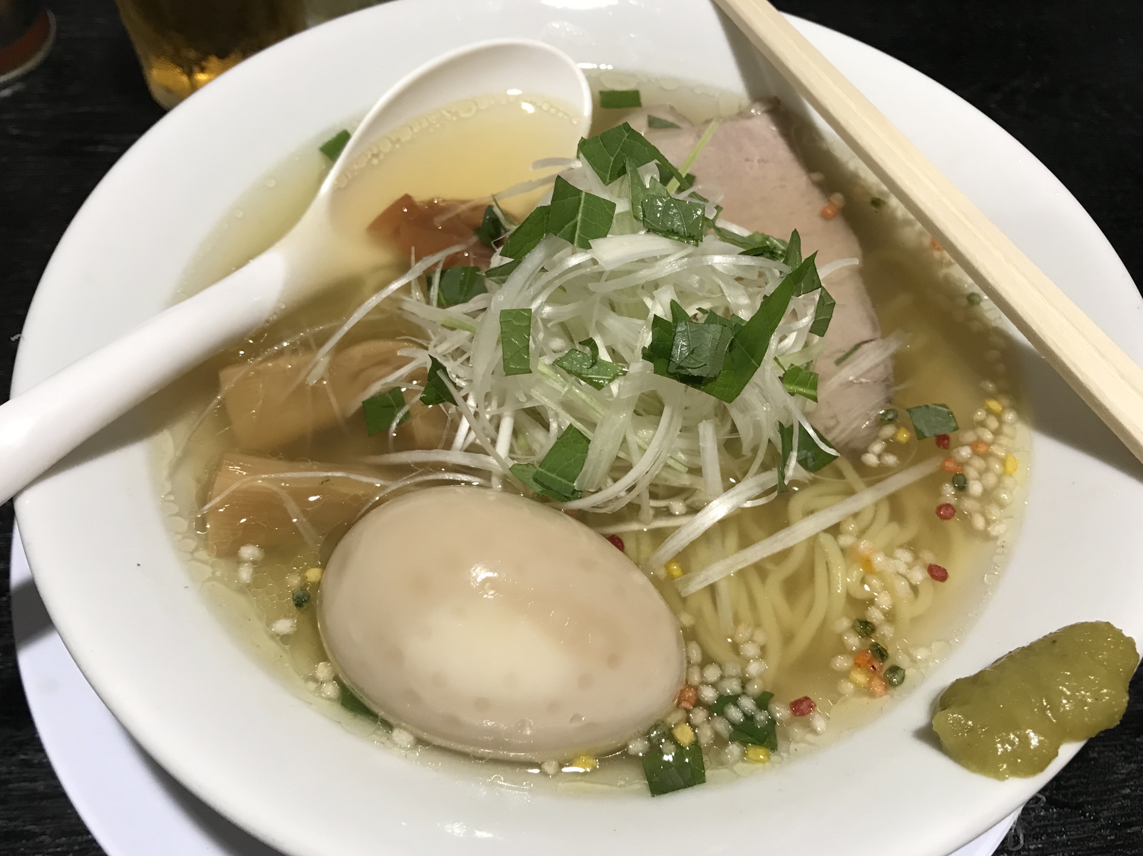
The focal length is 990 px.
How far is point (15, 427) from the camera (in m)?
0.135
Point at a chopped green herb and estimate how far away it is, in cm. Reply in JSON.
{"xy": [754, 339], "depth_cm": 15.1}
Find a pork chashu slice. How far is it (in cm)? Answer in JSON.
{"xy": [782, 210], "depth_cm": 20.5}
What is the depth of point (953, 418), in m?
0.180
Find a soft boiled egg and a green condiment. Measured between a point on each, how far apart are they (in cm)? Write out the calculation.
Soft boiled egg: at (497, 627), depth ≈ 14.0 cm
Green condiment: at (1038, 700), depth ≈ 12.8 cm
Gap in the image plane ≈ 7.1 cm
Depth gap = 14.0 - 12.8 = 1.2 cm
Straight-line distance = √(gap in the image plane² + depth gap²) = √(7.1² + 1.2²) = 7.2 cm
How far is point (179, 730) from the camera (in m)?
0.129
